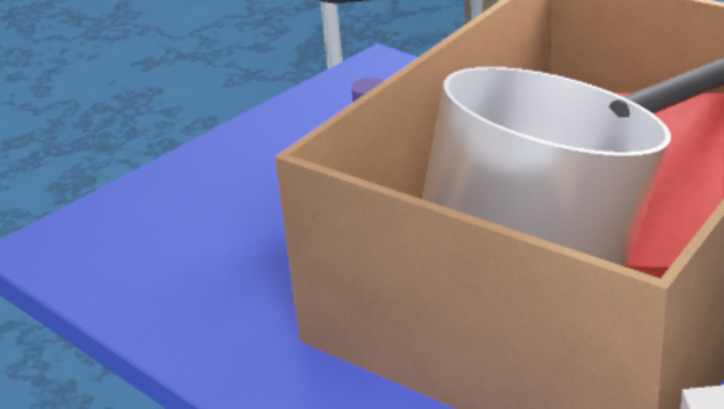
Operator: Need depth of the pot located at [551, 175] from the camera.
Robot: approx. 77 centimeters
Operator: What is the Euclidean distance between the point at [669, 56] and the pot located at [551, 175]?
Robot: approx. 33 centimeters
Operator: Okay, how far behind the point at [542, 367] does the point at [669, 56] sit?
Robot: approx. 28 centimeters
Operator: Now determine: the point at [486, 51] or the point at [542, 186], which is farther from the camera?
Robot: the point at [486, 51]
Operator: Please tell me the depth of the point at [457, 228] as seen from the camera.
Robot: approx. 75 centimeters
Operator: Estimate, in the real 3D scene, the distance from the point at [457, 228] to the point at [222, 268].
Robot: approx. 32 centimeters
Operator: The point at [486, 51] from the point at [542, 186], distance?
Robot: approx. 27 centimeters
